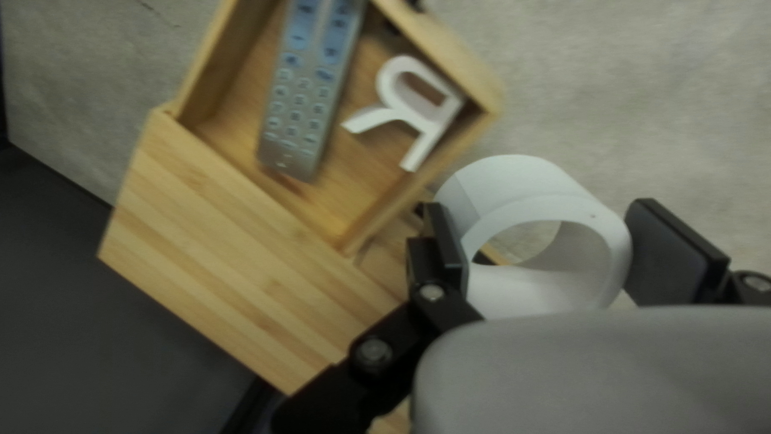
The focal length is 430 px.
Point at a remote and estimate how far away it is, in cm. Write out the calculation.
Position in the image: (310, 88)
Edges: (273, 77), (341, 92)
Apparent size = sqrt((341 - 273)**2 + (92 - 77)**2) = 70 px
Real size ~ 5.0 cm
Distance from the camera = focal length * real size / apparent size = 430 * 5.0 / 70 = 30.7 cm
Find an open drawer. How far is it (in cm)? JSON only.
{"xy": [461, 60], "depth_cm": 25.7}
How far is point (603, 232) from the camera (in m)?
0.145
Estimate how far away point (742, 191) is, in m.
0.352
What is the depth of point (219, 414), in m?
0.586
